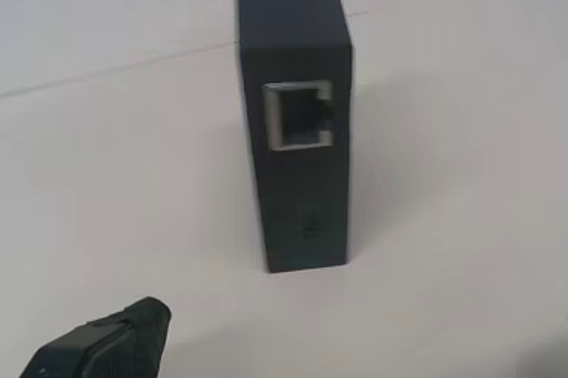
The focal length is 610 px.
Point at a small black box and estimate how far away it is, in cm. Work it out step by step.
Position in the image: (293, 37)
Endpoints: (244, 103), (350, 95)
Apparent size = sqrt((350 - 244)**2 + (103 - 95)**2) = 106 px
True size ~ 1.9 cm
Distance from the camera = focal length * true size / apparent size = 610 * 1.9 / 106 = 10.9 cm
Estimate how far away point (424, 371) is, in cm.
12.0
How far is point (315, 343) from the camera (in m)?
0.13
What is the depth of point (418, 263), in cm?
13.9
